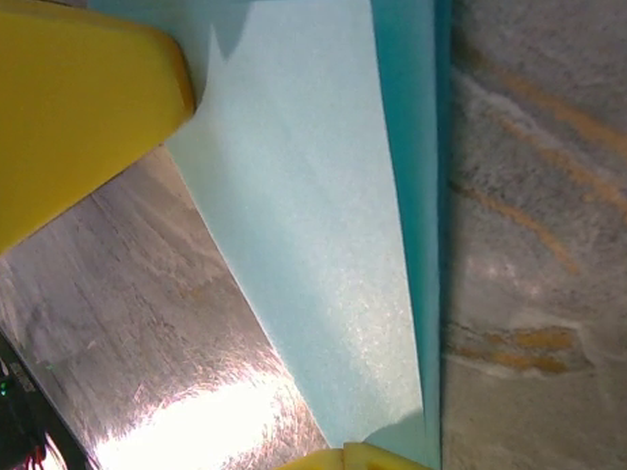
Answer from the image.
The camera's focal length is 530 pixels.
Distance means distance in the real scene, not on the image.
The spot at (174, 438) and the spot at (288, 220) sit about 11.4 centimeters from each other.
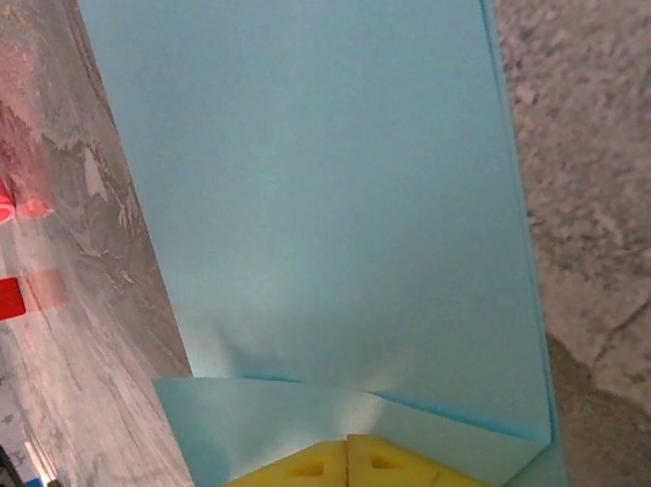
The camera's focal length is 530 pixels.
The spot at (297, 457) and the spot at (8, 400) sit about 73.8 centimeters from each other.
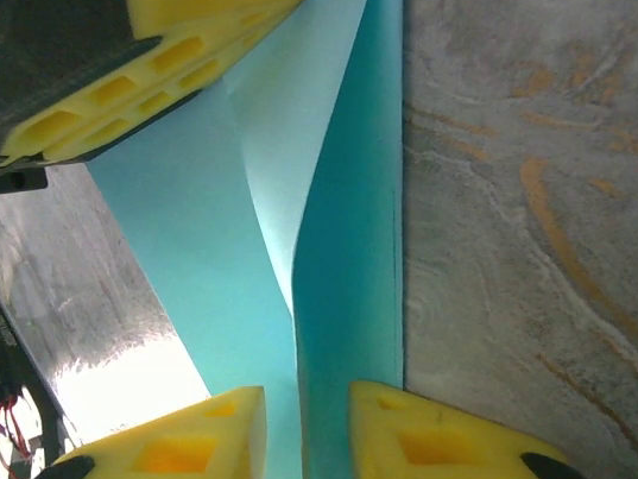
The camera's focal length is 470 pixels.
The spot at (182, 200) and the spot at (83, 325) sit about 13.4 centimeters from each other.
